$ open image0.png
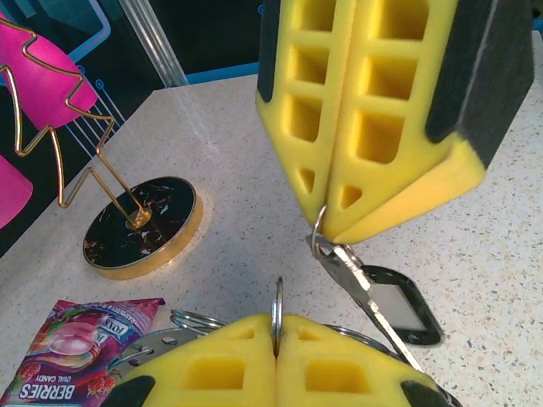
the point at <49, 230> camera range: 22.5 inches
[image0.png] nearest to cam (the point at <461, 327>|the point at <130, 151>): The point at <461, 327>
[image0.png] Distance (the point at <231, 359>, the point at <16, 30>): 19.3 inches
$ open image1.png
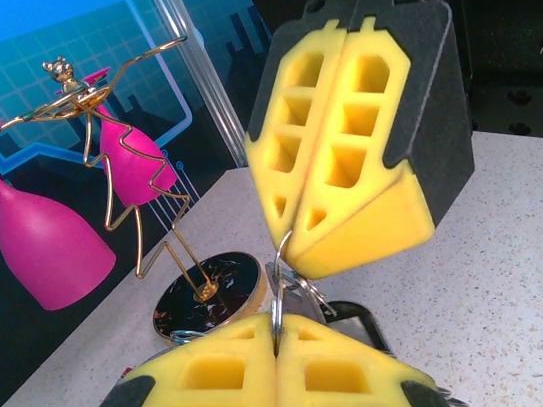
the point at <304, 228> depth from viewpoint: 3.8 inches
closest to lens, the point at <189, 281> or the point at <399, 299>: The point at <399, 299>
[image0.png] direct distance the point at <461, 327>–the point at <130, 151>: 22.4 inches
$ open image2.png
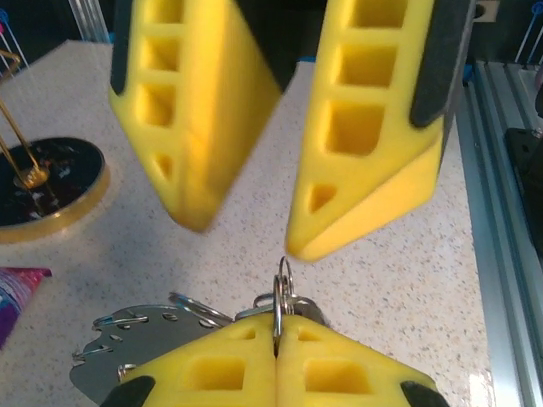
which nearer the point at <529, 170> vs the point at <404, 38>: The point at <404, 38>
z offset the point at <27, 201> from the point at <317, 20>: 10.8 inches
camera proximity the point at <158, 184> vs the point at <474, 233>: The point at <158, 184>
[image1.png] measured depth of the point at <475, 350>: 12.5 inches
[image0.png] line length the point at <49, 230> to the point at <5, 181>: 10.5 inches
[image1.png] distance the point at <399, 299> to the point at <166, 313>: 11.4 inches
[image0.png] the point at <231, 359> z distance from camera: 2.9 inches
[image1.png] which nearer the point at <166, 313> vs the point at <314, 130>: The point at <314, 130>
